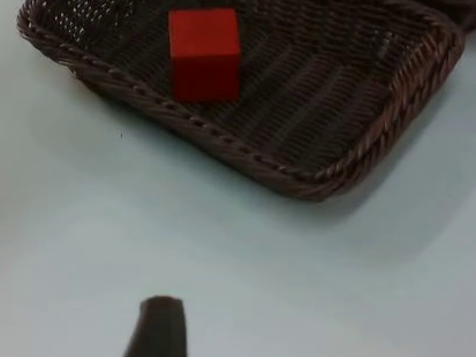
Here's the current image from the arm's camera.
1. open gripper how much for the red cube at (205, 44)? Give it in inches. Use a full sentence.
In reality, the red cube at (205, 44) is 2 in wide.
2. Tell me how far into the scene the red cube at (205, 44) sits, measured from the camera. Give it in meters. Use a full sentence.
The red cube at (205, 44) sits 0.50 m from the camera.
